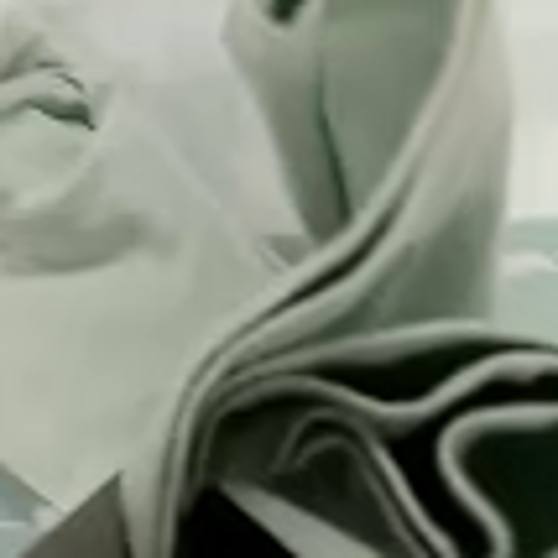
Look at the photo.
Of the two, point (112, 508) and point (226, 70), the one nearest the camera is point (112, 508).
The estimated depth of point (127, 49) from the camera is 57 cm.
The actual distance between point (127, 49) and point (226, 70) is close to 5 cm.
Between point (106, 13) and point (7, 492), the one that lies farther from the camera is point (106, 13).
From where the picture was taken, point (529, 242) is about 50 cm away.
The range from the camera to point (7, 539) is 49 cm.
